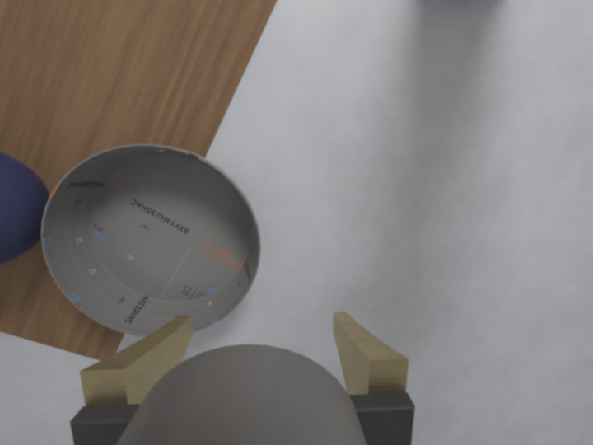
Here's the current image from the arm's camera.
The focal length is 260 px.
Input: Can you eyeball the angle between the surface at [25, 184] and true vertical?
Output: About 0 degrees.
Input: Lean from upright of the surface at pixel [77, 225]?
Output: About 14 degrees.
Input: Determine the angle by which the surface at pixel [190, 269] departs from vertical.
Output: About 90 degrees.
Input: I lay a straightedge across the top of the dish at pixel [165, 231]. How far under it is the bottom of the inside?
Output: About 3.2 centimeters.
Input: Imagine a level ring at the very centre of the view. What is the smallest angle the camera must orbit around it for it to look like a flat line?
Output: About 74 degrees.
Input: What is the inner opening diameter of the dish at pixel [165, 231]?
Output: About 11.2 centimeters.
